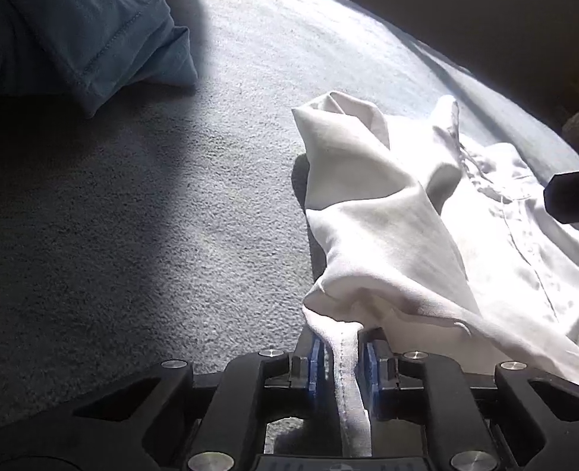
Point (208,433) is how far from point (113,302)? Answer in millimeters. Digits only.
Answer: 80
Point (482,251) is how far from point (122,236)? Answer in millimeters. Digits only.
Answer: 226
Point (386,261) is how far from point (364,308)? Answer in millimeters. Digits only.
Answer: 20
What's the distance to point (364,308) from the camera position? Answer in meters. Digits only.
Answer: 0.154
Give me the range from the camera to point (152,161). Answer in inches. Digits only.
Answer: 7.8
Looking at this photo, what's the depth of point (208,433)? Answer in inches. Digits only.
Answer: 2.8
